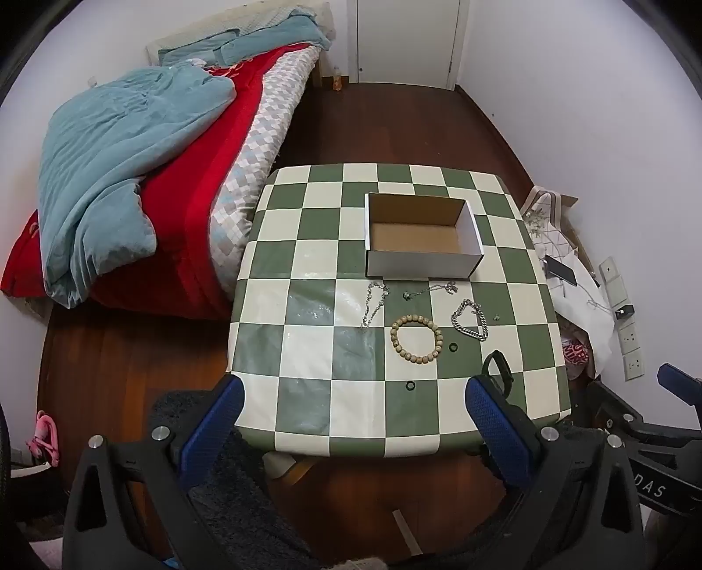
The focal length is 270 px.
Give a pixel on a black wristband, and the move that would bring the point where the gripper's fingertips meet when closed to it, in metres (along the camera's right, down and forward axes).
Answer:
[498,371], offset (0.226, 0.079, 0.234)

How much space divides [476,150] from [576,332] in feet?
4.030

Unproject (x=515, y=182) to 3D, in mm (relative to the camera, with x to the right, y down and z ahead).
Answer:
(914, -654, 1219)

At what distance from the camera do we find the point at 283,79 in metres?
0.846

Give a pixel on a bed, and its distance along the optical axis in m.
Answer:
[154, 176], 0.502 m

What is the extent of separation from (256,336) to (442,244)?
1.166 ft

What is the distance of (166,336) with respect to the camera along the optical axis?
2.742 ft

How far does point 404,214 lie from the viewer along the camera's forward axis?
46.4 cm

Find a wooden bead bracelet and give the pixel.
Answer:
(416, 340)

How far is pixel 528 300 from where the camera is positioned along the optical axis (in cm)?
41.6

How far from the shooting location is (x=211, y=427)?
0.076m

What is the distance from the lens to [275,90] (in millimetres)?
779

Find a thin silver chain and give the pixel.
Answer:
(374, 303)

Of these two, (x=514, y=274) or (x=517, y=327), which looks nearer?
(x=517, y=327)

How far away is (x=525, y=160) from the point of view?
1.124 metres

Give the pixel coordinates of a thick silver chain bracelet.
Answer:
[470,320]

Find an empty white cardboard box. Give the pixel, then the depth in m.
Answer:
(422, 237), 0.471 m

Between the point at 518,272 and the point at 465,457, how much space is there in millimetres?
585

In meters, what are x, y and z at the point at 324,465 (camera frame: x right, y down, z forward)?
(-0.086, 0.488, 0.670)

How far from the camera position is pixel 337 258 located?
454 mm

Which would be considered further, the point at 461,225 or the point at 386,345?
the point at 461,225

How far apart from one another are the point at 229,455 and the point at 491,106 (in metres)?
2.151

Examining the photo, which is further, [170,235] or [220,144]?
[220,144]
